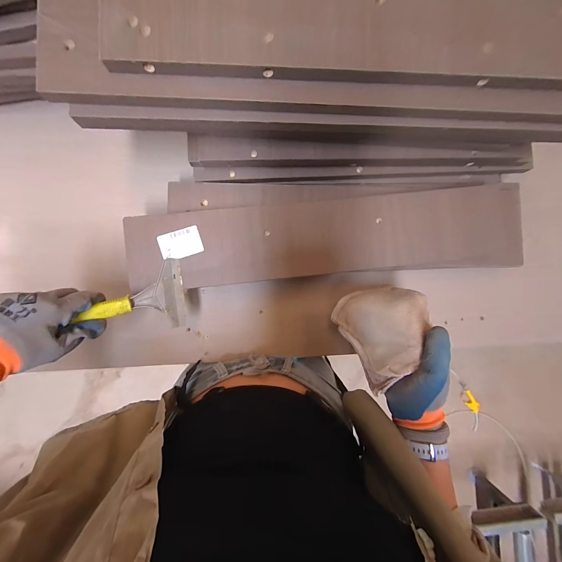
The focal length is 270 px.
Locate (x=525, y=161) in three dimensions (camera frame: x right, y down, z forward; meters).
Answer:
(0.411, -0.200, 0.446)

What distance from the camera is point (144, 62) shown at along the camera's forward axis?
279 mm

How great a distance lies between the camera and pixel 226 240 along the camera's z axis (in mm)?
404

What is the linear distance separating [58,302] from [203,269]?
0.566 ft

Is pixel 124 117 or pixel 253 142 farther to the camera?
pixel 253 142

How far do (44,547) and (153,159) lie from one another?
0.491 m

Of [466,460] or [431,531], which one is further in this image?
[466,460]

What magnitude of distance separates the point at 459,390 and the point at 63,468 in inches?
69.77

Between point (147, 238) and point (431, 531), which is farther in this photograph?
point (147, 238)

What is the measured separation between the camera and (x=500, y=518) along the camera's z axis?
1.271m

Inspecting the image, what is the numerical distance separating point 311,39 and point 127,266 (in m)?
0.372

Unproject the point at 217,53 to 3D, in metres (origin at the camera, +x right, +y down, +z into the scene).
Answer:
(-0.068, -0.242, 0.282)

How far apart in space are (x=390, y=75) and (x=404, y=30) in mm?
56

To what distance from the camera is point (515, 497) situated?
1472 millimetres

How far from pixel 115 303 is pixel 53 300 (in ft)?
0.214

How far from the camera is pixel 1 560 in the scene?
0.157 m

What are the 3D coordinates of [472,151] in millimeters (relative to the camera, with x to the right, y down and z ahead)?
(300, -203, 417)

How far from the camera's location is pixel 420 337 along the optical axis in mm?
345

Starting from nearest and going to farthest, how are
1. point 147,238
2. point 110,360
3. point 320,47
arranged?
point 320,47 → point 147,238 → point 110,360

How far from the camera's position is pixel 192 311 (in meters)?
0.469

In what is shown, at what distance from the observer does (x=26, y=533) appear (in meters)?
0.174

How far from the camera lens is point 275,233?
41.1 cm

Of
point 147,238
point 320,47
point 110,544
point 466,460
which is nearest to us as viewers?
point 110,544
